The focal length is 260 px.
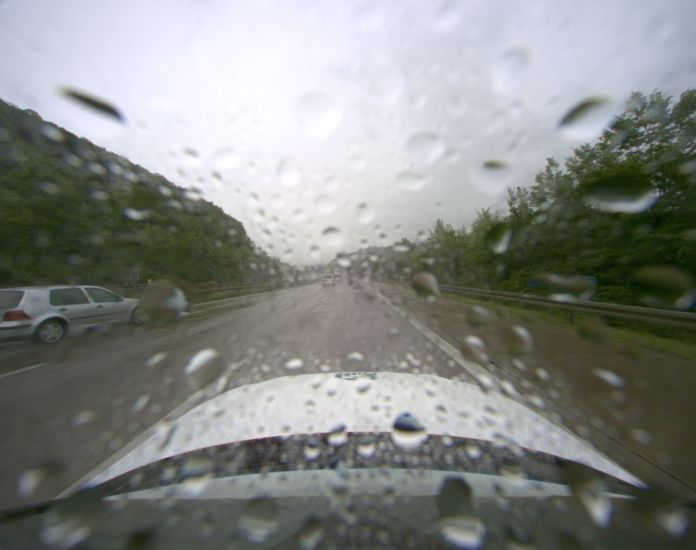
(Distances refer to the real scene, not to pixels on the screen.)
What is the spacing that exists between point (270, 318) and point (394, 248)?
71.9m

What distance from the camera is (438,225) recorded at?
39.8m

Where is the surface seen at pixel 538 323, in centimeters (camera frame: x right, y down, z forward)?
(557, 147, 783)

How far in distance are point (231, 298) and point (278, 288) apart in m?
14.1

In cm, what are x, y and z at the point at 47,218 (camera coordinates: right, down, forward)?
(-3862, -686, 3289)

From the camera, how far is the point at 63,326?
21.5 ft

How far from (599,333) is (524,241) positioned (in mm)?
11224

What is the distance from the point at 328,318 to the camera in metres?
9.14

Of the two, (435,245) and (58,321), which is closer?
(58,321)

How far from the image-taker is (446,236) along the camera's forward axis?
35294mm

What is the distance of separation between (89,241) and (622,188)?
173 ft

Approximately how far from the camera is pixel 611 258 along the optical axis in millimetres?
10729

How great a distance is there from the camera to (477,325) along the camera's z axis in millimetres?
7593

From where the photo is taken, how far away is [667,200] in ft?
32.7

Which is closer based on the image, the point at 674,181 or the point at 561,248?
the point at 674,181

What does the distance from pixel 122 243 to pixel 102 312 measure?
4797 cm

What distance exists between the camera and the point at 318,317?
385 inches

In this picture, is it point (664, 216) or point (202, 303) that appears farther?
point (202, 303)

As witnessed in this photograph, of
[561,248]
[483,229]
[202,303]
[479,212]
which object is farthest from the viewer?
[479,212]

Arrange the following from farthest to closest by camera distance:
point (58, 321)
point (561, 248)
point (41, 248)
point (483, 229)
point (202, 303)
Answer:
point (41, 248) > point (483, 229) > point (202, 303) > point (561, 248) > point (58, 321)

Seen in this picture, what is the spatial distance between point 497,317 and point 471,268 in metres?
15.4

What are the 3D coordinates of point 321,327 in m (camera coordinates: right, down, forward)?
(-0.94, 1.59, 7.77)

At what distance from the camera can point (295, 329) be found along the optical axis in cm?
745
